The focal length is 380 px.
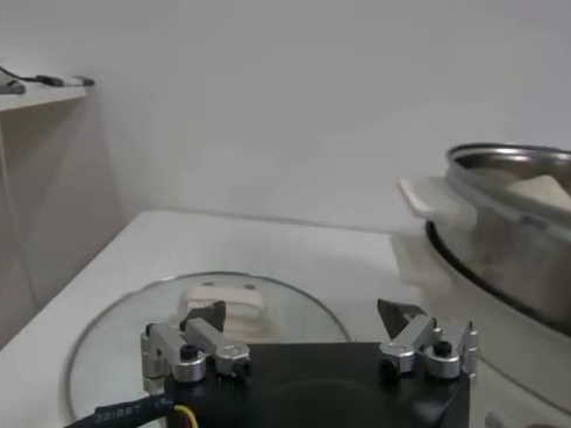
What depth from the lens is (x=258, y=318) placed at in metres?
0.383

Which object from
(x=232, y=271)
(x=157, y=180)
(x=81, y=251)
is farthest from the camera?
(x=81, y=251)

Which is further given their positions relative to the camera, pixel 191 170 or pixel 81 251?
pixel 81 251

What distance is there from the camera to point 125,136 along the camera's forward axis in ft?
2.197

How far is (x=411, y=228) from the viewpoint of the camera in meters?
0.700

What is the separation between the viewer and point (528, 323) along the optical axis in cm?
24.3

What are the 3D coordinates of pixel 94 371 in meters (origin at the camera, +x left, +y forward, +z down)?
(0.181, 0.356, 0.149)

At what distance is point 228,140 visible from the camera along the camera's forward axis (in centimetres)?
66.4

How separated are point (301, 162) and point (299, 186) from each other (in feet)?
0.145

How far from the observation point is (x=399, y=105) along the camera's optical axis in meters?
0.630

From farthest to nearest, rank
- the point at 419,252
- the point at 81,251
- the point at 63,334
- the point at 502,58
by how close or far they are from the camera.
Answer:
the point at 81,251 → the point at 502,58 → the point at 63,334 → the point at 419,252

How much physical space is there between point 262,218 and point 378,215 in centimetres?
21.2

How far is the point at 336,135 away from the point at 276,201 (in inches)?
6.24

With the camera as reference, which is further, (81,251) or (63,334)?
(81,251)

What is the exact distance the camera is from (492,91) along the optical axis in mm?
616

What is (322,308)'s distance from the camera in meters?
0.471

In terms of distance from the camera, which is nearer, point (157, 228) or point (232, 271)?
point (232, 271)

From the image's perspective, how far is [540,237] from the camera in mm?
236

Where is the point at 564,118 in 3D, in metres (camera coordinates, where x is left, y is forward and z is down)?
(-0.452, 0.625, -0.155)

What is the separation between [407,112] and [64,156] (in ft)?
1.989

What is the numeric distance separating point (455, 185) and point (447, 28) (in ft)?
1.313

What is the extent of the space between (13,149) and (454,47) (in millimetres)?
772

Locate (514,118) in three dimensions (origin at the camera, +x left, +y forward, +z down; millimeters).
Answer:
(-374, 629, -156)
